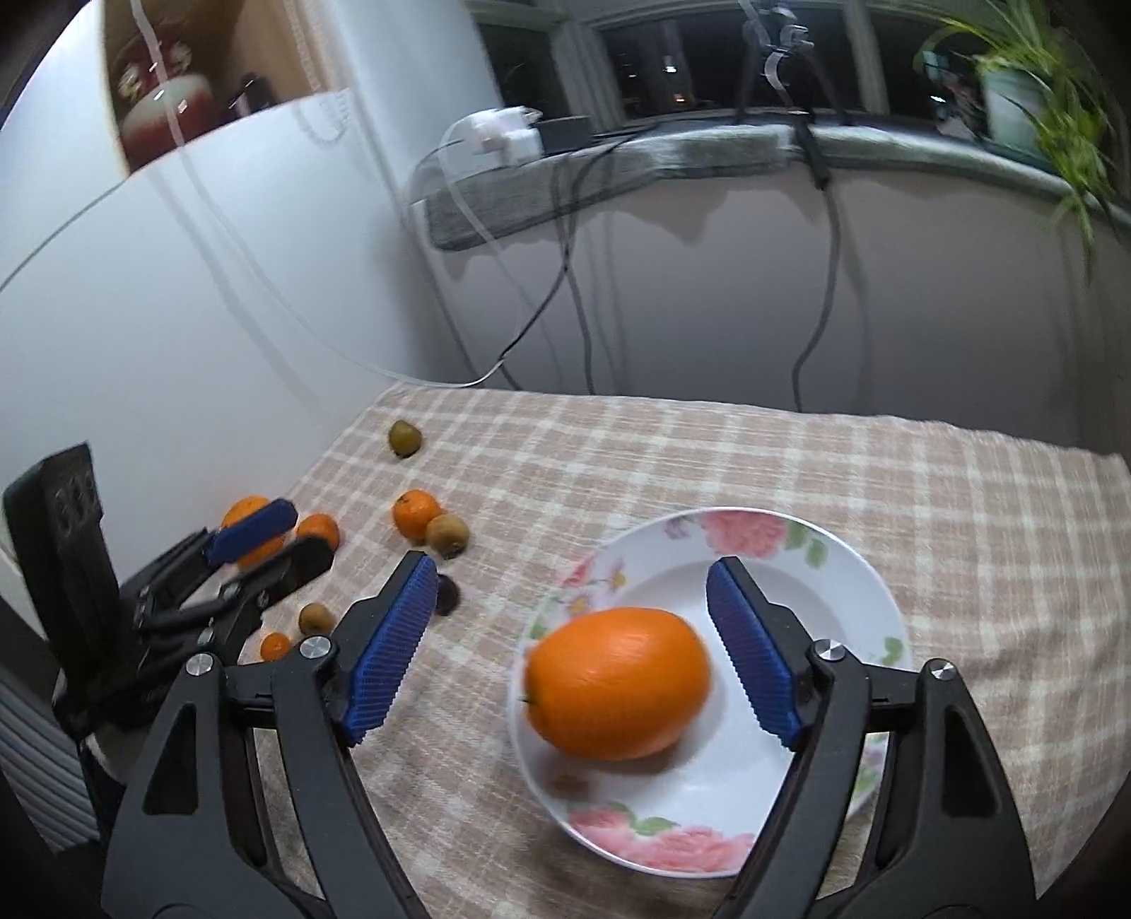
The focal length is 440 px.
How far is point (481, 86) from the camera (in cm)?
54.3
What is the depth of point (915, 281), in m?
0.287
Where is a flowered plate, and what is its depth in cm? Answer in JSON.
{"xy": [685, 811], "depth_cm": 12.5}
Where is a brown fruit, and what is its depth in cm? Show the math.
Pixel: (445, 534)
Opposite edges: (432, 519), (463, 550)
Size in the image = √((463 − 432)² + (550 − 519)²) = 44 px
Actual size ≈ 2.9 cm
Distance = focal length × actual size / size in the image = 440 × 2.9 / 44 = 29.0 cm
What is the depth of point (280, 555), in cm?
14.5
